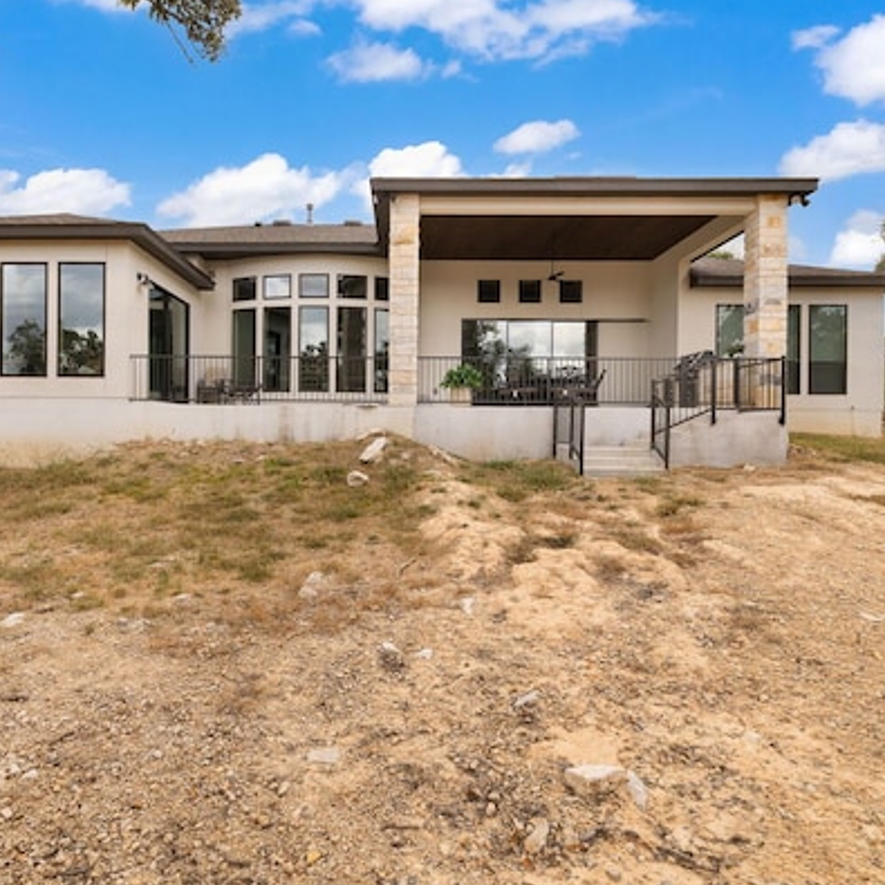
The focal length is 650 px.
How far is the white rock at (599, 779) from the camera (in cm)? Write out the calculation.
Edges: (564, 779), (626, 779)
Actual size ≈ 28.4 cm
Size in pixels = 626 - 564 = 62 px
Distance from the camera = focal length · actual size / size in pixels = 650 · 28.4 / 62 = 297.7 cm
